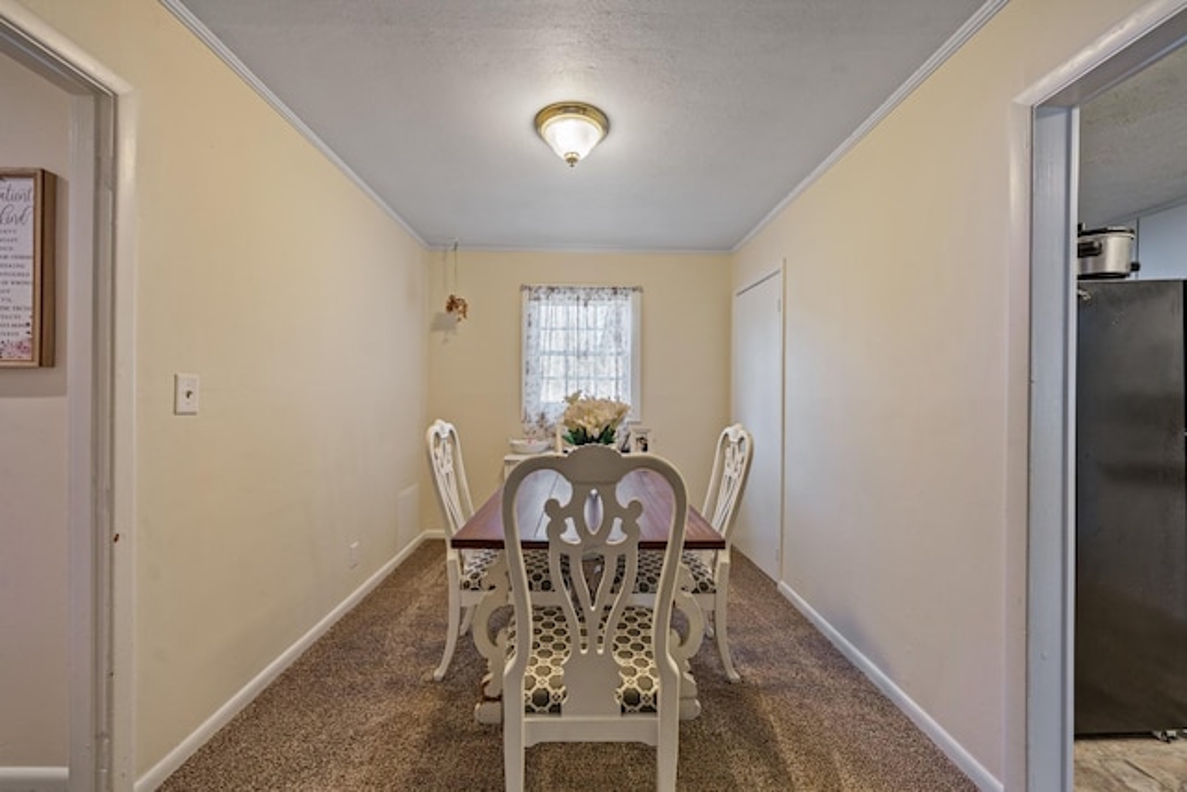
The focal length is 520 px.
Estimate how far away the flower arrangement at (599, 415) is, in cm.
207.8
